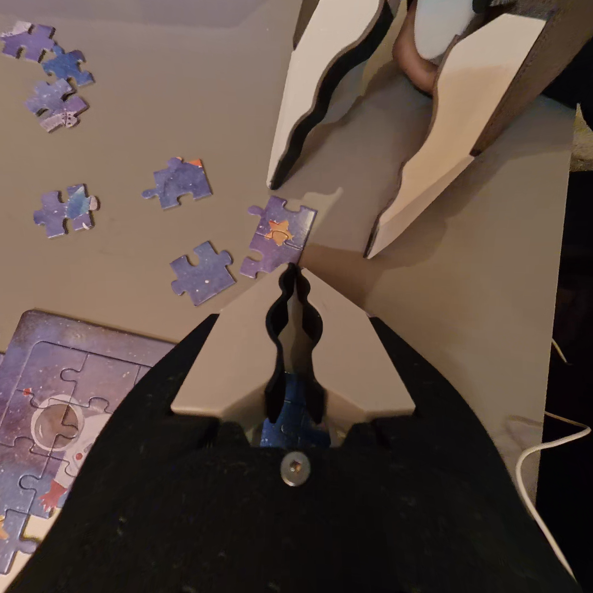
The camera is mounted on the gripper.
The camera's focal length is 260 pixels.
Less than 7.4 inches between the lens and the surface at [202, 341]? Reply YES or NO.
YES.
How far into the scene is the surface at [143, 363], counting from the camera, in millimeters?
146
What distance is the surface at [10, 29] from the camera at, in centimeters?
18.5
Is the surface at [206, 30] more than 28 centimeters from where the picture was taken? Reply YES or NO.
NO.
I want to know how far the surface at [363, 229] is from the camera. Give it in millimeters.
160
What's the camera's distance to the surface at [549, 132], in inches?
6.7
